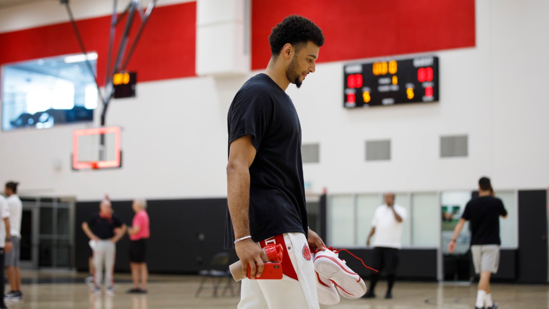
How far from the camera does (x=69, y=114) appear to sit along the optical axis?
837 inches

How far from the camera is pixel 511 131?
1514cm

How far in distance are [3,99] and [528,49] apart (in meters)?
17.5

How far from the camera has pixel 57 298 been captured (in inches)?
443

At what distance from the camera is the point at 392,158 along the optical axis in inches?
646

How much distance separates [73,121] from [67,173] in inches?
69.6

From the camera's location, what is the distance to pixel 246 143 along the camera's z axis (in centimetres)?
270

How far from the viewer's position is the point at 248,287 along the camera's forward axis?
2.92m

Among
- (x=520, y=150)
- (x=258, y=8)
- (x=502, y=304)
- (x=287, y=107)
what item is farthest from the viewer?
(x=258, y=8)

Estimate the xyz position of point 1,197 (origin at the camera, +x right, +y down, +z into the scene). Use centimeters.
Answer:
(-351, 55, 802)

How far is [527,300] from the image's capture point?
1107 cm

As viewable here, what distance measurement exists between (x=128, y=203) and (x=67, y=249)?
450 cm

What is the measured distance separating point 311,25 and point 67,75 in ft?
66.2

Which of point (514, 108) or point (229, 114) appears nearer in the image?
point (229, 114)

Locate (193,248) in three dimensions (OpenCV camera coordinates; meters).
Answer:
(-2.45, 2.84, 18.95)

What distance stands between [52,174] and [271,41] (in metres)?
19.8

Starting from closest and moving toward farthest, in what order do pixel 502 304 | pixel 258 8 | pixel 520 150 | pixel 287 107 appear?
pixel 287 107 → pixel 502 304 → pixel 520 150 → pixel 258 8

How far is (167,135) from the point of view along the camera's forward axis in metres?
19.6

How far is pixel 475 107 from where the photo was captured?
15.6 meters

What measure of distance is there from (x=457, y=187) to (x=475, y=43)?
3645 millimetres

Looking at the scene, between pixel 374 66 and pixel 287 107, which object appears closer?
pixel 287 107

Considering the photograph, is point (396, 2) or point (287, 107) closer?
point (287, 107)

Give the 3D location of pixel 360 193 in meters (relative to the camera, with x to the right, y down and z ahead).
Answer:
(2.32, 1.05, 16.77)
